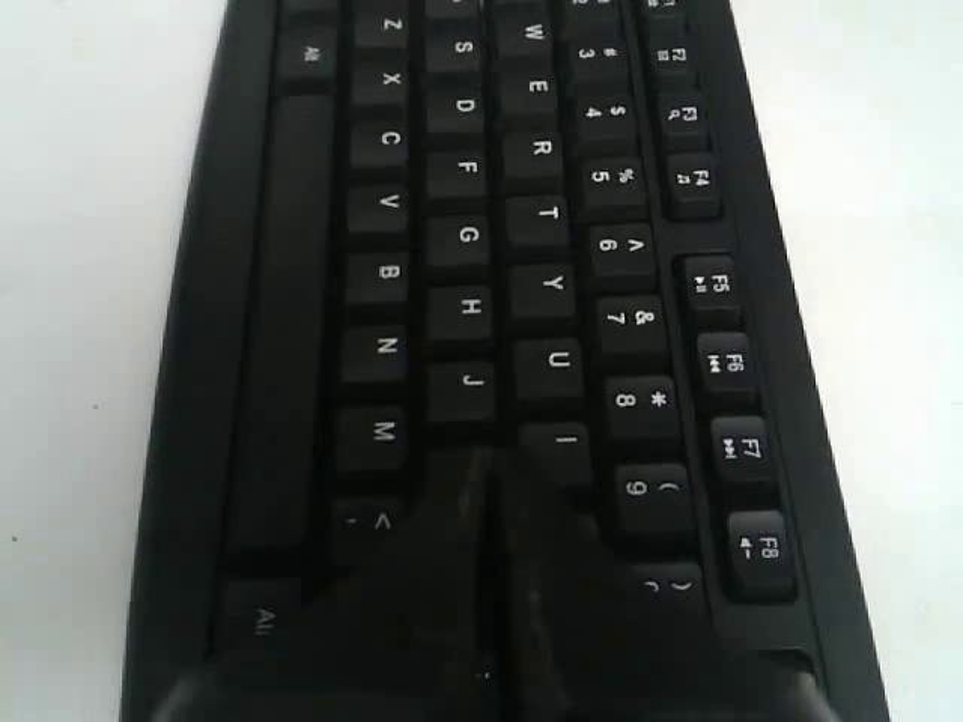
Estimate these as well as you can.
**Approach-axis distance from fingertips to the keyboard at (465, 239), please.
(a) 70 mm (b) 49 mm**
a

